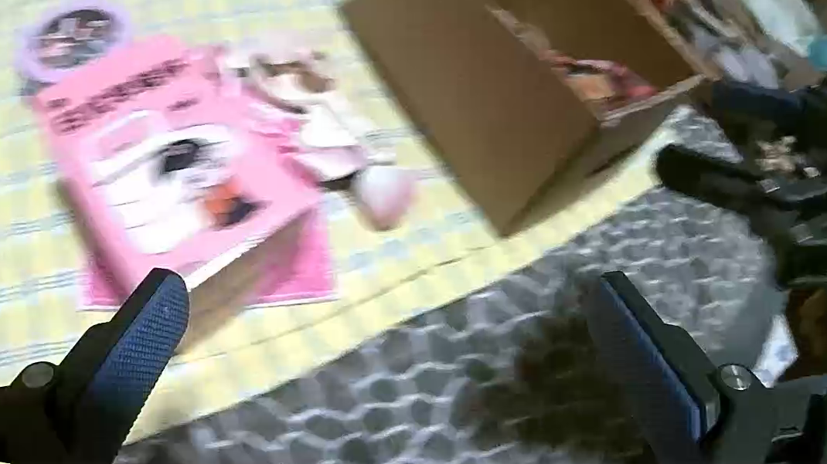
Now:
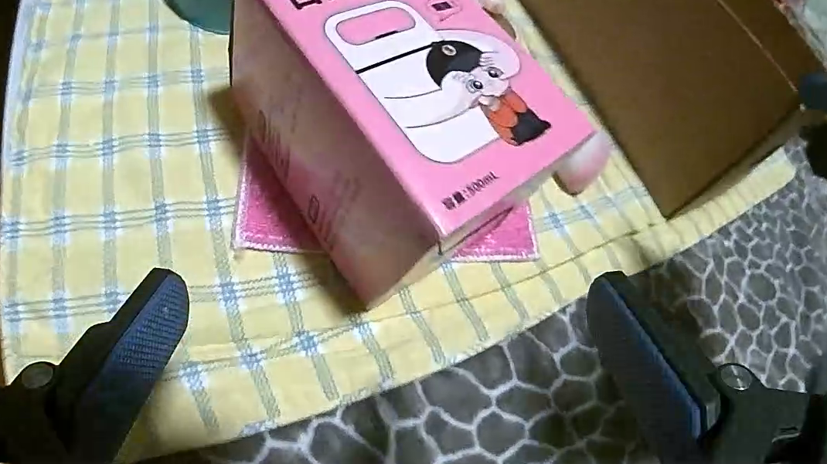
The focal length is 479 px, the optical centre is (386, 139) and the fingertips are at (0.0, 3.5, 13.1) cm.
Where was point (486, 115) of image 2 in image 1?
[200, 206]
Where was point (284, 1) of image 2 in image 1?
[58, 129]
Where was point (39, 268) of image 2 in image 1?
out of view
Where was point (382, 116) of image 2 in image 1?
[111, 221]
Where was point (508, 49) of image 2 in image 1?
[239, 135]
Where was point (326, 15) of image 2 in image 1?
[85, 135]
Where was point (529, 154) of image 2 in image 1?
[238, 234]
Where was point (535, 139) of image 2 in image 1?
[247, 220]
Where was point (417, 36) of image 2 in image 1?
[151, 143]
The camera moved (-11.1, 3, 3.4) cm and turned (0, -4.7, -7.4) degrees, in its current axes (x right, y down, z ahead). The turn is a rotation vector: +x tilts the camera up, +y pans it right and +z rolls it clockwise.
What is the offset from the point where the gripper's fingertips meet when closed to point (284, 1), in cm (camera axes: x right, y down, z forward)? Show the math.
Same point in image 1: (58, 129)
Lens distortion: too large to triangulate
Depth by eye ≈ 18.7 cm
Right of the camera ≈ -4.2 cm
Down from the camera ≈ -5.6 cm
From the fingertips = (right, down, depth) - fingertips = (-4.2, -5.6, 18.7) - (0.0, 3.5, 13.1) = (-4.2, -9.1, 5.6) cm
Is that point where the fingertips would close? no
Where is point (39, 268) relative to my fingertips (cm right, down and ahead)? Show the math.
Same point in image 1: out of view, so can't triangulate
Depth by eye ≈ 18.4 cm
Right of the camera ≈ -17.2 cm
Down from the camera ≈ 6.4 cm
From the fingertips = (right, down, depth) - fingertips = (-17.2, 6.4, 18.4) - (0.0, 3.5, 13.1) = (-17.2, 2.9, 5.3) cm
Is that point where the fingertips would close? no
